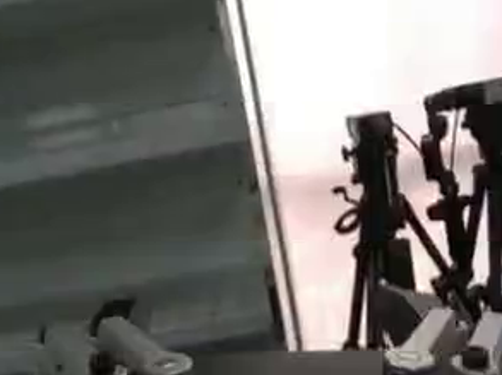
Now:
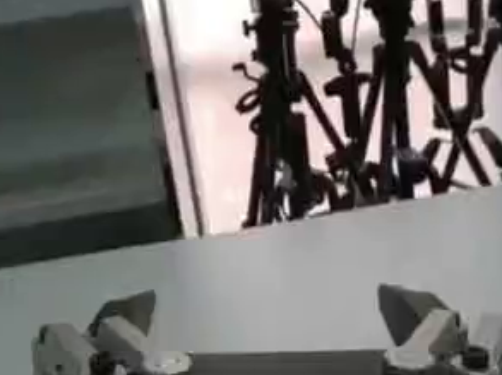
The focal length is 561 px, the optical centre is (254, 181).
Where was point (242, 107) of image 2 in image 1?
[341, 227]
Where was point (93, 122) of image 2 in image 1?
[197, 244]
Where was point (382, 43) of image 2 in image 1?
[483, 163]
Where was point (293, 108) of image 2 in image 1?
[398, 235]
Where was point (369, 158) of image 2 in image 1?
[477, 280]
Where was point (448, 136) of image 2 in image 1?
out of view
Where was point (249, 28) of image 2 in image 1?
[348, 153]
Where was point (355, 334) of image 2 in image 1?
out of view
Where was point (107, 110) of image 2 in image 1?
[210, 232]
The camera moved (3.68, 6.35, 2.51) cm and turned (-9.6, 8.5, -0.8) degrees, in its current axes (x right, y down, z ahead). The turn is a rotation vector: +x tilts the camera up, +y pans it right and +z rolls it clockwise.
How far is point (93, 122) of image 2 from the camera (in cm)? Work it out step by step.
Match in image 1: (197, 244)
Lens distortion: small
With the camera's turn undone = (197, 244) rotated by (9.6, -8.5, 0.8) degrees = (111, 149)
Disparity in y = 149 - 122 = 27 px
Pixels from centre = 149 - 181 = -32 px
Depth = (focal length · move down - pixels from centre · move ahead) / disparity = (561 · 6.35 - (-32) · 2.51) / 27 = (3562.35 - (-80.32)) / 27 = 3642.67 / 27 = 134.9 cm
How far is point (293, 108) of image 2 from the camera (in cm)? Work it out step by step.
Match in image 1: (398, 235)
Lens distortion: small
With the camera's turn undone = (398, 235) rotated by (9.6, -8.5, 0.8) degrees = (311, 142)
Disparity in y = 142 - 108 = 34 px
Pixels from centre = 142 - 181 = -39 px
Depth = (focal length · move down - pixels from centre · move ahead) / disparity = (561 · 6.35 - (-39) · 2.51) / 34 = (3562.35 - (-97.89)) / 34 = 3660.24 / 34 = 107.7 cm
